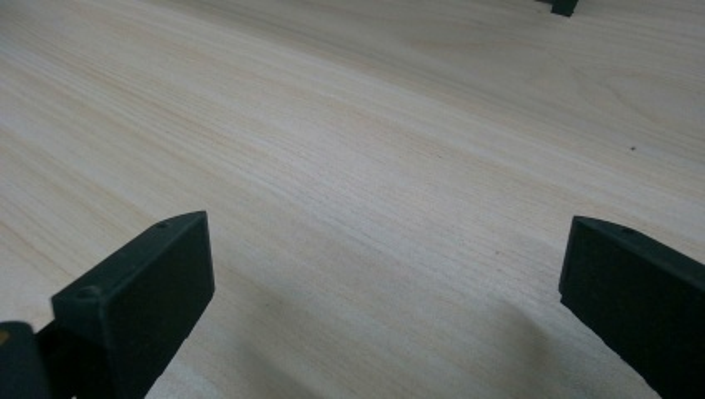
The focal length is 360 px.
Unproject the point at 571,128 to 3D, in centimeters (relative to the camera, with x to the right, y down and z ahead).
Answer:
(10.4, -3.4, 17.1)

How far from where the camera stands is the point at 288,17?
23.2 centimetres

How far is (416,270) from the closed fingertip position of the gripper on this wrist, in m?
0.032

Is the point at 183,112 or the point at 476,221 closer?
the point at 476,221

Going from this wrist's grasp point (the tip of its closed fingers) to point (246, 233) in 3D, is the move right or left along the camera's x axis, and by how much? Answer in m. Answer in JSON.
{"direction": "left", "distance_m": 0.051}

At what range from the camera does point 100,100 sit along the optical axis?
0.190m

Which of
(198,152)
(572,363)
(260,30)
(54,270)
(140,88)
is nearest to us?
(572,363)

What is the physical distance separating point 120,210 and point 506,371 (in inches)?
6.29

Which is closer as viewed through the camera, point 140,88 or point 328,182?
point 328,182

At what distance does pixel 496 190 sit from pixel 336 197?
67 millimetres

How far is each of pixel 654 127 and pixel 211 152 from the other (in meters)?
0.209

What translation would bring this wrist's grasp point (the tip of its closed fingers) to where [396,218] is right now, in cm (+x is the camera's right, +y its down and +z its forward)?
(0.9, 0.1, 3.3)

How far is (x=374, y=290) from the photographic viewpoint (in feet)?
0.422

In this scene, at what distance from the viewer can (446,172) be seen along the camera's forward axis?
15.8 centimetres

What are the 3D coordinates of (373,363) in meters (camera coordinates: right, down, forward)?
(0.007, 0.053, 0.117)

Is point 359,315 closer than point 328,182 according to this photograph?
Yes

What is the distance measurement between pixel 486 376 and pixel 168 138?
16.6 cm

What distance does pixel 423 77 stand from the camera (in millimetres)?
199

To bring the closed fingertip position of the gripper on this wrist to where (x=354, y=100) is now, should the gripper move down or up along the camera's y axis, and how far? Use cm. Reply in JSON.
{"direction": "up", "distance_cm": 5.7}

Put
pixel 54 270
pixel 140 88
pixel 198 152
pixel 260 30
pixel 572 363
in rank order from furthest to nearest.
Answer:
pixel 260 30, pixel 140 88, pixel 198 152, pixel 54 270, pixel 572 363

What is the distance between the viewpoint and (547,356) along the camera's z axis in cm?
11.6

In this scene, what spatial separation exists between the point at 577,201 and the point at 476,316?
0.069 m

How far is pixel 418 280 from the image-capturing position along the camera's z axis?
0.428ft

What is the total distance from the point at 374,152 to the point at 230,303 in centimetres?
8.7

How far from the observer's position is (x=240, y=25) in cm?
22.6

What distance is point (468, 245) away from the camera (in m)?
0.138

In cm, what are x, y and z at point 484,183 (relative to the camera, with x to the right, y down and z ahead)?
(5.7, -0.7, 15.4)
